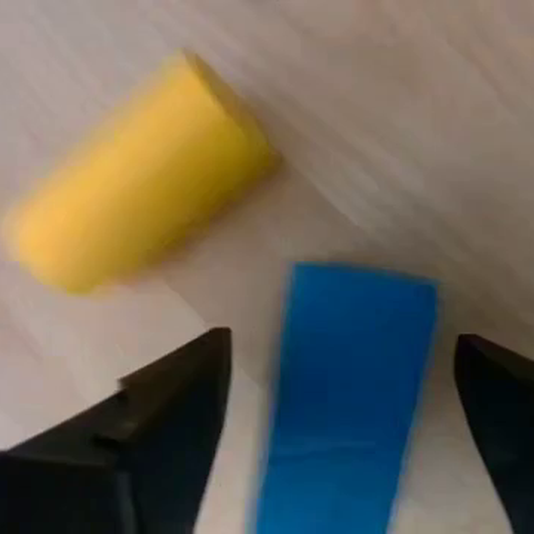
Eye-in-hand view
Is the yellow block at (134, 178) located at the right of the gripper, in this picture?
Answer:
Nope.
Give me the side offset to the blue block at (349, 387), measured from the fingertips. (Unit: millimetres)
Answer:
Left 2 mm.
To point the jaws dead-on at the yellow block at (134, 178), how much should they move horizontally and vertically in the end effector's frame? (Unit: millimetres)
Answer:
Left 49 mm, up 38 mm.
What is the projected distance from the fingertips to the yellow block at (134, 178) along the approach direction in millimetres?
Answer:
11 mm.
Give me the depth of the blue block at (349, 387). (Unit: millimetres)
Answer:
94 mm.
